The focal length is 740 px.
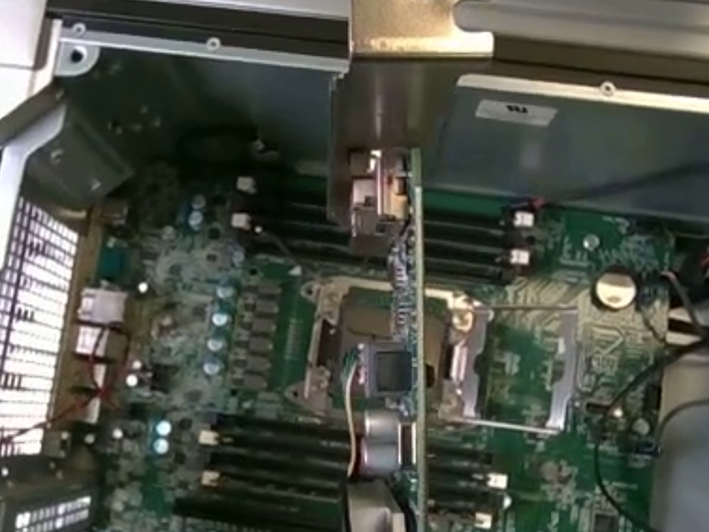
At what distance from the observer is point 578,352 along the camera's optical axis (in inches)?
13.39

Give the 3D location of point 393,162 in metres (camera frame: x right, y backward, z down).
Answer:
(0.008, -0.150, -0.020)

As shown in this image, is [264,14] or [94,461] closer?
[264,14]

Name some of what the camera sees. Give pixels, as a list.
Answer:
- gpu (412, 329)

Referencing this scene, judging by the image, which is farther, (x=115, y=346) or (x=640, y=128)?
(x=115, y=346)

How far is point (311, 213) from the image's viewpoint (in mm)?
407

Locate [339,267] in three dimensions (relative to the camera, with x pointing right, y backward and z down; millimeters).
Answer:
(-9, -403, 2)

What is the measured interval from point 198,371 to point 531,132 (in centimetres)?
20.9

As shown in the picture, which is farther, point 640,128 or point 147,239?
point 147,239

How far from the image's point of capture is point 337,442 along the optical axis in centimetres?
38.1

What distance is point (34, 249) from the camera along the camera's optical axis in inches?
12.71

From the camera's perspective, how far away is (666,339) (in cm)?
39.4

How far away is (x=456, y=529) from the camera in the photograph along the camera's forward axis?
0.374 m

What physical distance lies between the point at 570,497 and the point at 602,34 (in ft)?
0.871

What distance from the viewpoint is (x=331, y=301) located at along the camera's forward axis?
398mm

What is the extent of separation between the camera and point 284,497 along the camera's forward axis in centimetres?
37.8

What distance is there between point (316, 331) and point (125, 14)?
0.614ft

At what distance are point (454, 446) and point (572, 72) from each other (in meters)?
0.198
